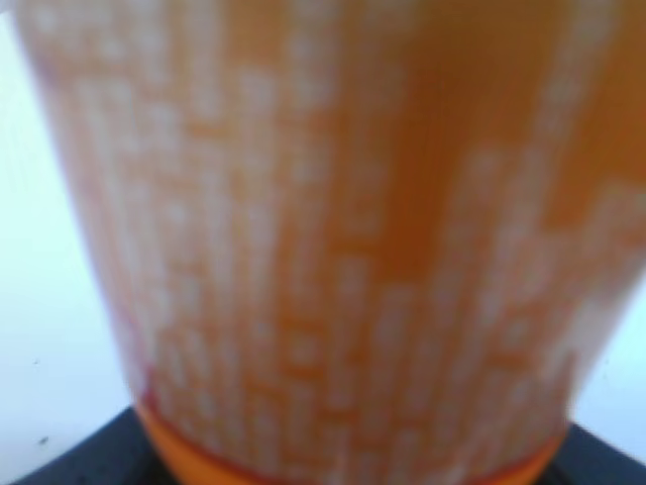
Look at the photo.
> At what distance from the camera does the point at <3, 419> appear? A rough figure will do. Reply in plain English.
The depth is 184 mm.
